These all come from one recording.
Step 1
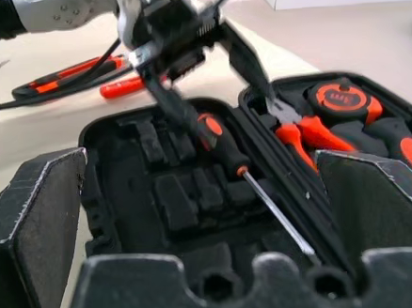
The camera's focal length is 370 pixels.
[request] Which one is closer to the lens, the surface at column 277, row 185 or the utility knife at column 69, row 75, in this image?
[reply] The surface at column 277, row 185
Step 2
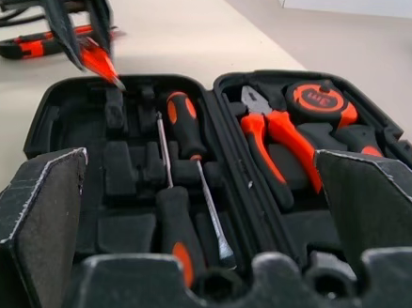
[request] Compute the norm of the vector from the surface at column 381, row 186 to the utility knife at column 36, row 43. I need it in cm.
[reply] Roughly 42.0 centimetres
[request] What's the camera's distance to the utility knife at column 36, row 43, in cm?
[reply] Roughly 40.4 centimetres
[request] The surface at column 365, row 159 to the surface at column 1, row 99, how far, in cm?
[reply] Roughly 34.7 centimetres
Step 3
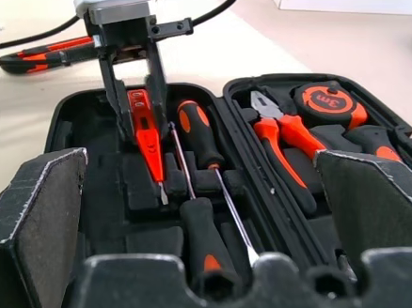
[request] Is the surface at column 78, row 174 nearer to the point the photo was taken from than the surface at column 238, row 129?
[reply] Yep
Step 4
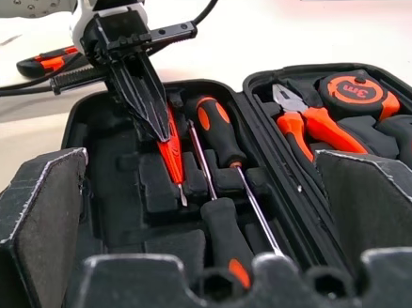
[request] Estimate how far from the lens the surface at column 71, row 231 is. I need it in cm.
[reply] Roughly 8.4 centimetres
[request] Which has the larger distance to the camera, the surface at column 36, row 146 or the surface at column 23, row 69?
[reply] The surface at column 23, row 69
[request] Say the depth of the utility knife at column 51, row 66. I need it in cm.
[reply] Roughly 39.6 centimetres
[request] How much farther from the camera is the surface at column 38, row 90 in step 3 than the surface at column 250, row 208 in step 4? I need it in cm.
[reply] 13.1 centimetres
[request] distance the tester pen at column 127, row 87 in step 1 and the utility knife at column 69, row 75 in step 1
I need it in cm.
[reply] Roughly 7.8 centimetres
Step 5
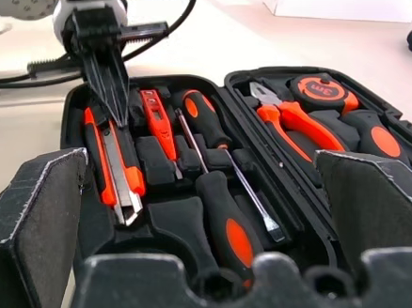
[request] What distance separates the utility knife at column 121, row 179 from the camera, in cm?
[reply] Roughly 24.7 centimetres
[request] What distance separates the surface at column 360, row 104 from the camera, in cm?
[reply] Roughly 37.3 centimetres
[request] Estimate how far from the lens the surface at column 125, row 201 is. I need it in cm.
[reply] Roughly 23.3 centimetres
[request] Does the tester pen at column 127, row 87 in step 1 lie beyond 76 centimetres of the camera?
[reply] Nope
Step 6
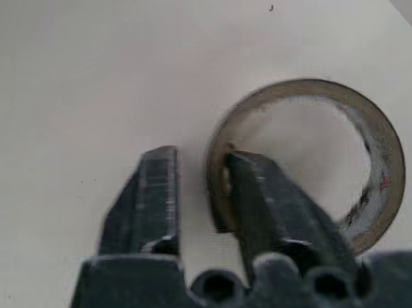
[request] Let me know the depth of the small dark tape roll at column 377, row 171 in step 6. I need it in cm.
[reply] Roughly 11.1 centimetres
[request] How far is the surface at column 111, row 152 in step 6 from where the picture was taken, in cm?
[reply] Roughly 11.3 centimetres
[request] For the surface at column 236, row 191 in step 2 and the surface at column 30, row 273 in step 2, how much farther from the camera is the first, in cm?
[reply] Roughly 18.9 centimetres
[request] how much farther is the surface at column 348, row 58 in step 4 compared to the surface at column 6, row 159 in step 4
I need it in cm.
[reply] Roughly 16.0 centimetres
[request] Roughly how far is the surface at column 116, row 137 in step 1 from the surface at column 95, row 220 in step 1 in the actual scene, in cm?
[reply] Roughly 10.9 centimetres
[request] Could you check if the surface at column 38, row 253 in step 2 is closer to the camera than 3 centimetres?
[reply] Nope
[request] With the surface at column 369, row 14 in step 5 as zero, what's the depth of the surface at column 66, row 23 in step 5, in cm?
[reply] Roughly -39.8 centimetres
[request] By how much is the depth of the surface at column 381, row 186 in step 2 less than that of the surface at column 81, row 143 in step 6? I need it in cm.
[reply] 3.6 centimetres
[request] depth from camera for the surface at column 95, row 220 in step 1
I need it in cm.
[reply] Roughly 23.9 centimetres
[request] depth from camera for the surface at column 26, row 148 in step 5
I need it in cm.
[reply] Roughly 29.8 centimetres
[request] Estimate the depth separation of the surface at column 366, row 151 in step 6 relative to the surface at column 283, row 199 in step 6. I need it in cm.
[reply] Roughly 4.6 centimetres
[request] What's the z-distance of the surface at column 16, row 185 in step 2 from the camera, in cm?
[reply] Roughly 6.6 centimetres
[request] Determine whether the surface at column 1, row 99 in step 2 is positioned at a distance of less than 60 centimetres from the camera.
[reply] Yep
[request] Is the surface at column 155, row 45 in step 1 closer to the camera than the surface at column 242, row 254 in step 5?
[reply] Nope
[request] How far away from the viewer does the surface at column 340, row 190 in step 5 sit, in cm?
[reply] Roughly 9.2 centimetres
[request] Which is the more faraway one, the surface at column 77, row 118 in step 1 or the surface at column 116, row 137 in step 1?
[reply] The surface at column 77, row 118 in step 1
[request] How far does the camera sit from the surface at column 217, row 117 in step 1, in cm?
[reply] Roughly 34.6 centimetres
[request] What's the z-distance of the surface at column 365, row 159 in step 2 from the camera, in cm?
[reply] Roughly 8.2 centimetres
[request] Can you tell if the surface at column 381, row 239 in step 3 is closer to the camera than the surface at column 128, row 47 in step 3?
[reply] Yep
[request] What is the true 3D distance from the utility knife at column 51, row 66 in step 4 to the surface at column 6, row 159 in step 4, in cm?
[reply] Roughly 14.6 centimetres
